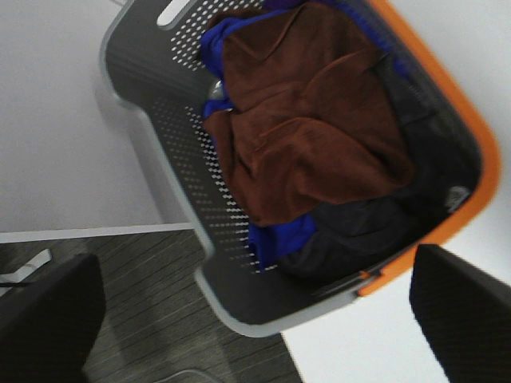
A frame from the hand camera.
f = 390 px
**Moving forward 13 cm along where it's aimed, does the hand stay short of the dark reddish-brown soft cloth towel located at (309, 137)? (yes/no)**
Yes

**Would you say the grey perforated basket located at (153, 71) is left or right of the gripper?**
Left.

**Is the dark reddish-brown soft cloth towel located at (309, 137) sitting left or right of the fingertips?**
Hmm, right.

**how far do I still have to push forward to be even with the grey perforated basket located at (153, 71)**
Looks like 16.5 in.

